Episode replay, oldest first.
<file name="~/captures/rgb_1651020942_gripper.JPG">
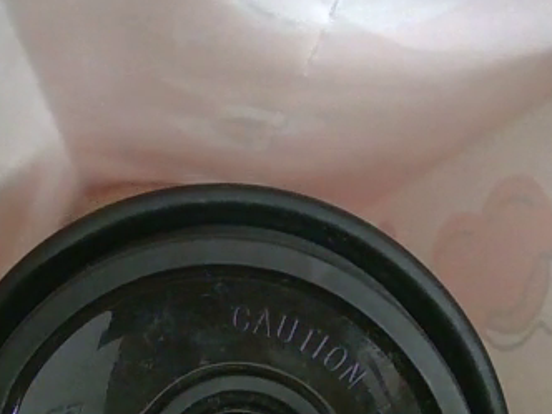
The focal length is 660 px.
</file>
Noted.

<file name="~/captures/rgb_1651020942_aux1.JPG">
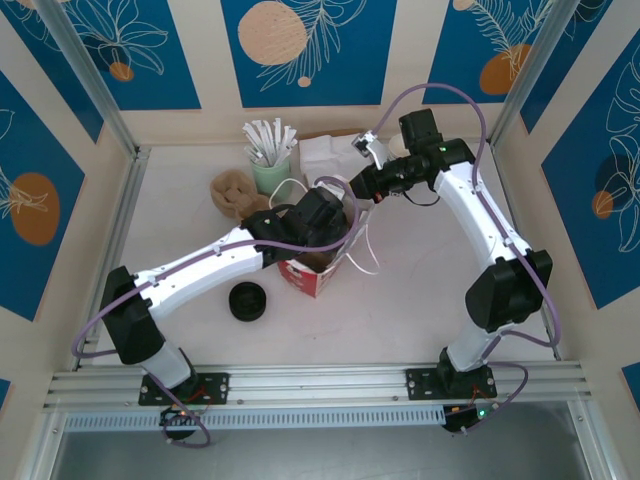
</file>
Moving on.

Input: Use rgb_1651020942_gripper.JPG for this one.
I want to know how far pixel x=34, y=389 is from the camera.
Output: 7.8cm
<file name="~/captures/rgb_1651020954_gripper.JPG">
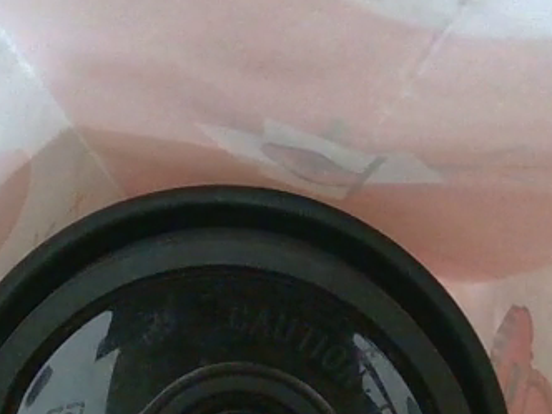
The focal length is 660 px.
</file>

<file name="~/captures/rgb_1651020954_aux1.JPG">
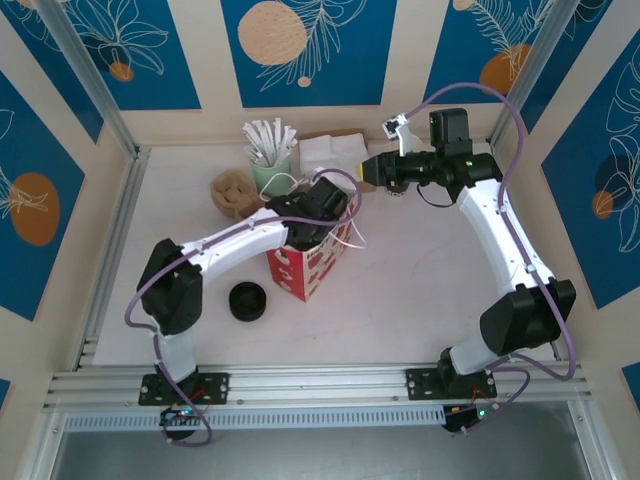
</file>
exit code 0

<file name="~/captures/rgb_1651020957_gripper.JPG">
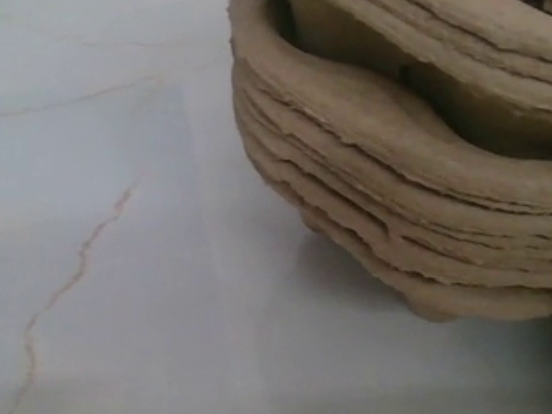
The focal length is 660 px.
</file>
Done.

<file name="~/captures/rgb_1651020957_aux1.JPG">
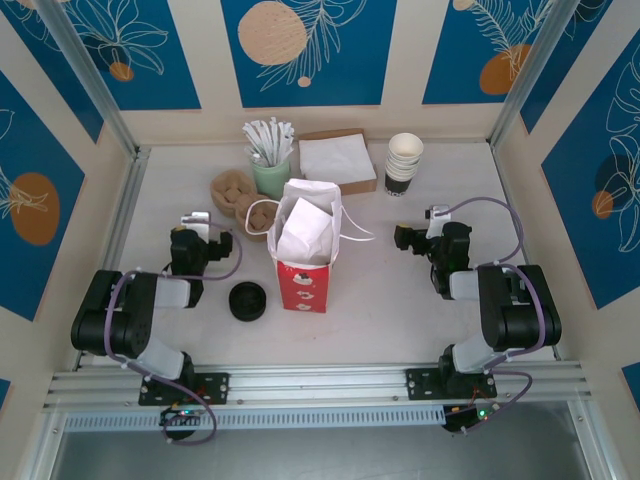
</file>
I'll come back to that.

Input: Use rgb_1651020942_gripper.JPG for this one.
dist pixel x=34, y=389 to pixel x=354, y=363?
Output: 4.1cm
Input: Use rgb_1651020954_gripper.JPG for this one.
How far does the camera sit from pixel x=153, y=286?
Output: 8.5cm
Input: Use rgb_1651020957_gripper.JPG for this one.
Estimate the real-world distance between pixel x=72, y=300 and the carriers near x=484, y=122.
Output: 13.5cm
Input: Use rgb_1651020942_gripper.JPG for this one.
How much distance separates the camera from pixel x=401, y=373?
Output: 8.4cm
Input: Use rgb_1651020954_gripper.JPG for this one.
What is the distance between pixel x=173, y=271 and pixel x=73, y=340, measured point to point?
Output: 1.6cm
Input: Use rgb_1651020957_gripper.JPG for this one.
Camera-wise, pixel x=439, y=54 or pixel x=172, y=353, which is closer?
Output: pixel x=439, y=54
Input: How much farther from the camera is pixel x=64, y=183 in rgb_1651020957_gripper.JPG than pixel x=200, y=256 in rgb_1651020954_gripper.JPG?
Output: 15.2cm
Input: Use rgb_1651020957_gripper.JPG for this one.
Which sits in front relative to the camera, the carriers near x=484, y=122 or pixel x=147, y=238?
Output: the carriers near x=484, y=122
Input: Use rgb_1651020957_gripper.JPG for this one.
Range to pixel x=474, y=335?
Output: 18.6cm
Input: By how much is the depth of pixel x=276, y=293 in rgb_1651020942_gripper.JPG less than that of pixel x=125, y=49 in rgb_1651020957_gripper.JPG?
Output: 21.7cm
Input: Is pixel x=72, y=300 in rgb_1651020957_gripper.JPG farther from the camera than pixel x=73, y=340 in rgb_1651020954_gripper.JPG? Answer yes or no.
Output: yes
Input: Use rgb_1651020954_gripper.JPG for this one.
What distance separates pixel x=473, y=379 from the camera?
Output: 9.4cm
